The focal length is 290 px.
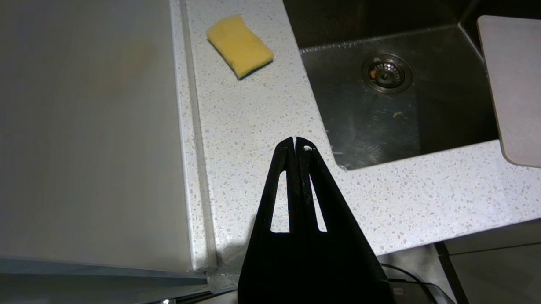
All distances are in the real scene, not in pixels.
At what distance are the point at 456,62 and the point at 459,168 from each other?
48.5cm

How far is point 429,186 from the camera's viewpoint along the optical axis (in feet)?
1.094

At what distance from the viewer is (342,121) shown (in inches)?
24.86

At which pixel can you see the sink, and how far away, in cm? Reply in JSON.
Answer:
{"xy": [399, 107], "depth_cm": 64.4}

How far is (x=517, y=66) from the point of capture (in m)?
0.398

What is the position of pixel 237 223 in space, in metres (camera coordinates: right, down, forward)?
(-0.037, 0.081, 0.322)

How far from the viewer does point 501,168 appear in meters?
0.340

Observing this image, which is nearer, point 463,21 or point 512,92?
point 512,92

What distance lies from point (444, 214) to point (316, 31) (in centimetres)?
50.6

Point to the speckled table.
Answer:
[254,125]

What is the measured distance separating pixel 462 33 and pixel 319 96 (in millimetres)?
426

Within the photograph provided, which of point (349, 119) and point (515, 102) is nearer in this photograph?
point (515, 102)

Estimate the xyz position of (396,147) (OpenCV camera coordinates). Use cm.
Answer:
(26.2, -0.8, 59.9)

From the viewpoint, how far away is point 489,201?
1.065ft

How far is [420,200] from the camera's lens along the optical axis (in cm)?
32.7

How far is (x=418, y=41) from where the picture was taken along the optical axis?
2.381 ft

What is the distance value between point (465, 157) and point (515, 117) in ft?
0.306

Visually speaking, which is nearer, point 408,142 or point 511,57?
point 511,57

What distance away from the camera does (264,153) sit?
357 mm
